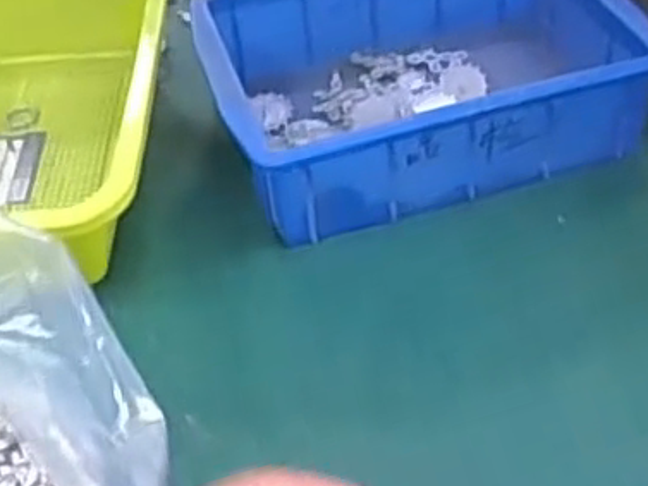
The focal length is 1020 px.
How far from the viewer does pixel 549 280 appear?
20.77 inches

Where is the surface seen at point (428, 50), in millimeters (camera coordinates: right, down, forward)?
(69, -126, 661)

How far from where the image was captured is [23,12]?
67.0 cm

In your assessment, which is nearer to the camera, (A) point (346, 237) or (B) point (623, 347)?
(B) point (623, 347)

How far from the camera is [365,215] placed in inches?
21.85

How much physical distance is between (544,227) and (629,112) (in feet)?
0.27

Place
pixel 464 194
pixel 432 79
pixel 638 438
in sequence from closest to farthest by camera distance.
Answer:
pixel 638 438, pixel 464 194, pixel 432 79

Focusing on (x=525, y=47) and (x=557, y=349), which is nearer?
(x=557, y=349)

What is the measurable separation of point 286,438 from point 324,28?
0.28 metres

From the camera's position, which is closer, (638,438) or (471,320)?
(638,438)

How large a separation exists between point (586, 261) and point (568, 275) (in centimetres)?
1.5

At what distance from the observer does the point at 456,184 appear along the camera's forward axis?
56.3cm

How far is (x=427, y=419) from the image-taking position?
474 millimetres

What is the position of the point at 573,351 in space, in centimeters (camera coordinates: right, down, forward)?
(11.9, 5.1, 49.0)

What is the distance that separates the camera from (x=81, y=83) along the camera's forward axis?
68.5cm

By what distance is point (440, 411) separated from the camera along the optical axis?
47.5cm

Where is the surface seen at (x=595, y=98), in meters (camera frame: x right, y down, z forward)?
(0.147, -0.078, 0.546)

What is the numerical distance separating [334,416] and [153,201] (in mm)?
174

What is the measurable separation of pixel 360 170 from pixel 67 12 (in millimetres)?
263

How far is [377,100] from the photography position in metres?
0.62

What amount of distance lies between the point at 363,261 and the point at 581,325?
0.12 m

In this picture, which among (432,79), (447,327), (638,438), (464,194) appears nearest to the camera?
(638,438)

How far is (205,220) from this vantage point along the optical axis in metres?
0.58
